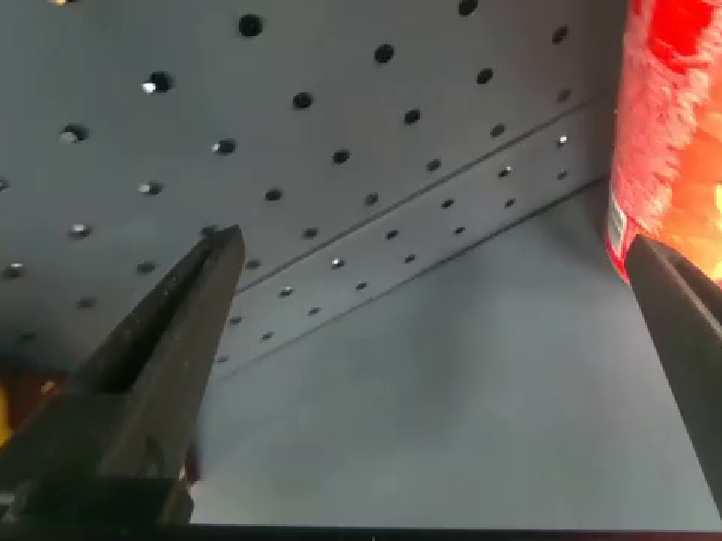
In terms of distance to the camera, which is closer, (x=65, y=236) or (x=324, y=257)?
(x=65, y=236)

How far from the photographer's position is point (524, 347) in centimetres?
20.2

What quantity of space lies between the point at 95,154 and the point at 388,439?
0.495 feet

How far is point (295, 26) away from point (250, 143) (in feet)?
0.12

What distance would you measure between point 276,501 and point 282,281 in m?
0.10

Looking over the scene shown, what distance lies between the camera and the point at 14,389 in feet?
0.56

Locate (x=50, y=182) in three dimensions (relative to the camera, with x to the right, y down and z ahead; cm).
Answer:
(-7.8, -2.2, 12.9)

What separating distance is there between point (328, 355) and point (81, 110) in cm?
14.6

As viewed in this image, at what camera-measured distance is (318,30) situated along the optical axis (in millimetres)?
119

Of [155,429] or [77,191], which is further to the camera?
[77,191]

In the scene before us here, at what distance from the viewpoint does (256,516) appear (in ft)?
0.71

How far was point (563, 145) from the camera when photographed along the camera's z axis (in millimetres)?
186

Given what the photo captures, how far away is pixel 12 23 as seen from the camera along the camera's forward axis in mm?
99

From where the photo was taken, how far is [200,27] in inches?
4.35

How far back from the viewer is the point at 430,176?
0.575ft

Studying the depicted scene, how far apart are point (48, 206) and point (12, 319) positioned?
0.173 feet

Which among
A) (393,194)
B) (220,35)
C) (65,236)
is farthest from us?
(393,194)

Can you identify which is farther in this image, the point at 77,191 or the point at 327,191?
the point at 327,191

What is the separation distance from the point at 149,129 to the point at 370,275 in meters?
0.11

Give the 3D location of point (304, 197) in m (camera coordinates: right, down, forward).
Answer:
(-0.018, -0.024, 0.164)

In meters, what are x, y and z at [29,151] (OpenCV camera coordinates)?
(-0.078, -0.028, 0.121)

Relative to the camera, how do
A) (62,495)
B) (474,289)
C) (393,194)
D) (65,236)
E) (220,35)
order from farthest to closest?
(474,289), (393,194), (65,236), (220,35), (62,495)

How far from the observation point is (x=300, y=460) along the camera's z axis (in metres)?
0.22
